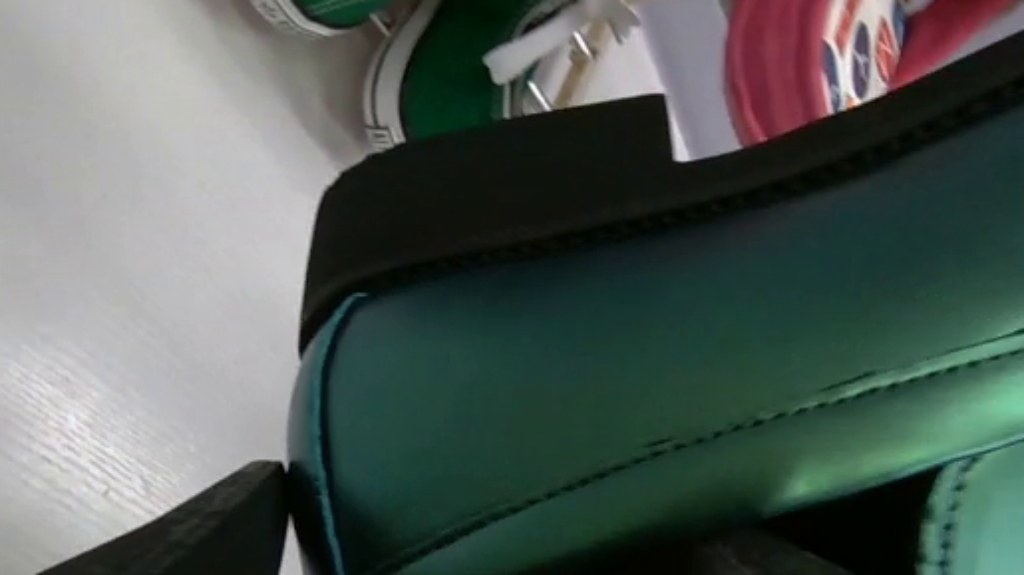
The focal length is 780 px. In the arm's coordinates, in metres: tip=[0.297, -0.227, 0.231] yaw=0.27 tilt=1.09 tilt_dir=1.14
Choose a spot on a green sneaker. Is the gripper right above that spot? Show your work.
Green sneaker: at (510, 0)
Going straight down, the gripper lands at: (13, 387)
Error right in the image ≈ 0.173 m
Error up in the image ≈ 0.157 m
Image right, in the arm's axes = (cos(yaw), sin(yaw)) = (cos(0.27), sin(0.27)) = (0.964, 0.267)
Image up, in the arm's axes = (-sin(yaw), cos(yaw)) = (-0.267, 0.964)
Move = error right · image right + error up · image up = 0.173 · (0.964, 0.267) + 0.157 · (-0.267, 0.964) = (0.125, 0.198) m
Goal = tip + move = (0.297, -0.227) + (0.125, 0.198) = (0.422, -0.029) m
Length of the move = √(0.125² + 0.198²) = 0.234 m
Lined up (within 0.02 m)? 0.234 ≥ 0.02, so no
